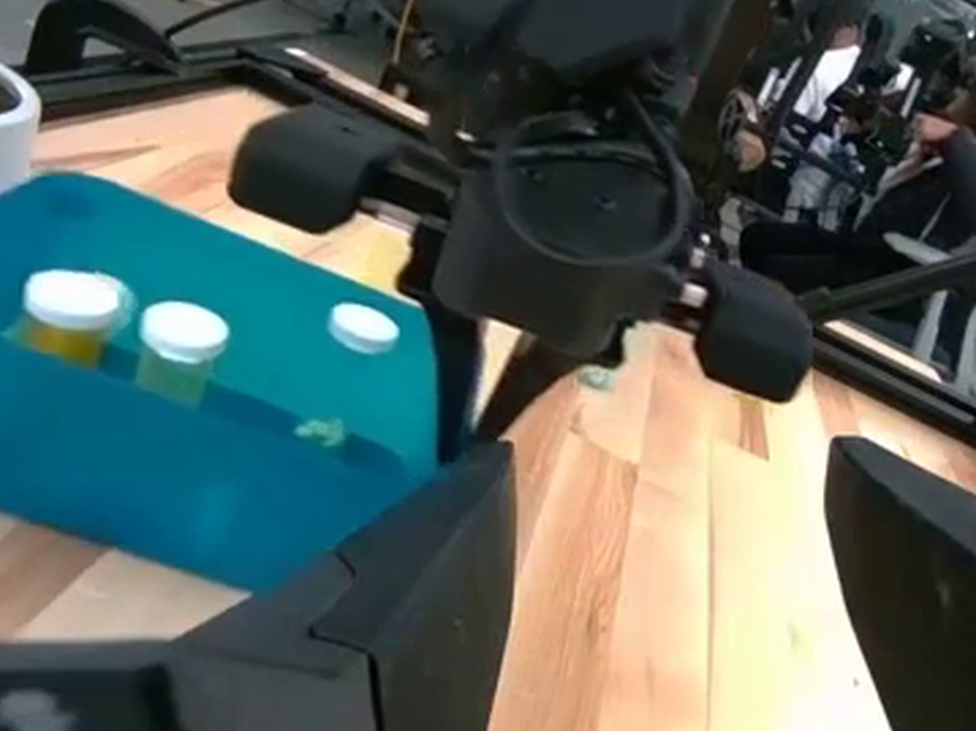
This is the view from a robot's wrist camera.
**Going to the white cap located at x=362, y=327 and then back again, does the gripper move leftward first, in the camera's view?**
yes

**To slip past the teal basket located at x=194, y=485 without contact, should the gripper travel along the left or right part of the frame?**
right

**If the frame stays fixed, which way must the picture move to put the teal basket located at x=194, y=485 in the centre, left or right?**
right

